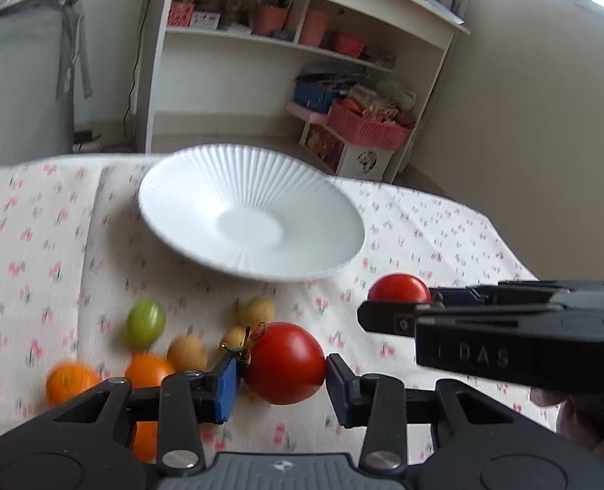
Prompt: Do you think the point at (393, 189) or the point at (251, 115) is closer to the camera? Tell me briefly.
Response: The point at (393, 189) is the nearer one.

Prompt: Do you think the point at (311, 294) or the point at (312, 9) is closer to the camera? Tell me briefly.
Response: The point at (311, 294) is the nearer one.

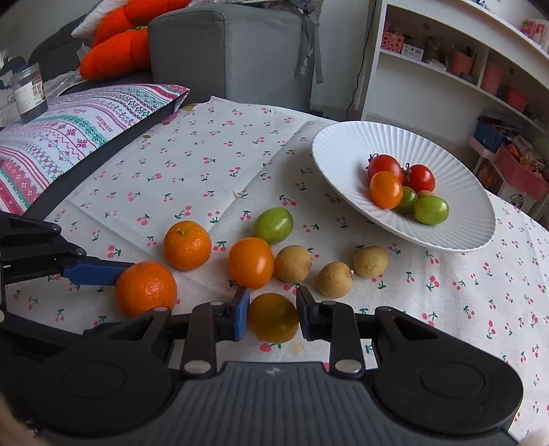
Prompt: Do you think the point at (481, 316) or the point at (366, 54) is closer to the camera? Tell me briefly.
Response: The point at (481, 316) is the nearer one.

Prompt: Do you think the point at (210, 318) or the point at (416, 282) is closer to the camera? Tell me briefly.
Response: The point at (210, 318) is the nearer one.

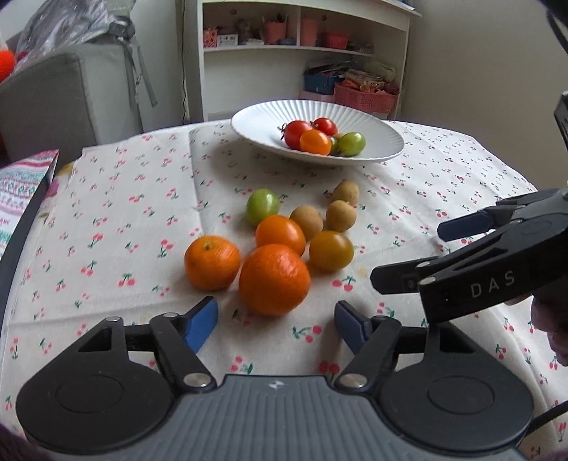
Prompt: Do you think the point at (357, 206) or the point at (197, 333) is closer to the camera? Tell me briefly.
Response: The point at (197, 333) is the nearer one.

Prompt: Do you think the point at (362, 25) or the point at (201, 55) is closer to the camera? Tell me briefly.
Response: The point at (201, 55) is the nearer one.

